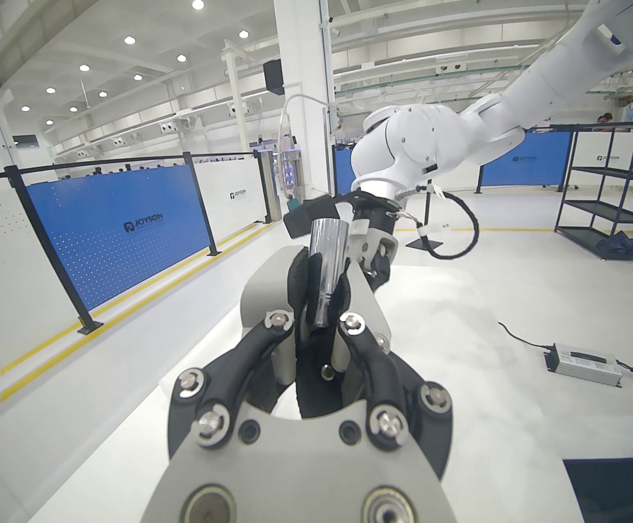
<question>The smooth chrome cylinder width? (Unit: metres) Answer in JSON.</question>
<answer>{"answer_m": 0.016}</answer>
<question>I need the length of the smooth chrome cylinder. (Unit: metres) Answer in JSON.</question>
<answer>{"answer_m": 0.052}</answer>
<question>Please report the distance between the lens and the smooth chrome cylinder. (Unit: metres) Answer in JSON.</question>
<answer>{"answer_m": 0.116}</answer>
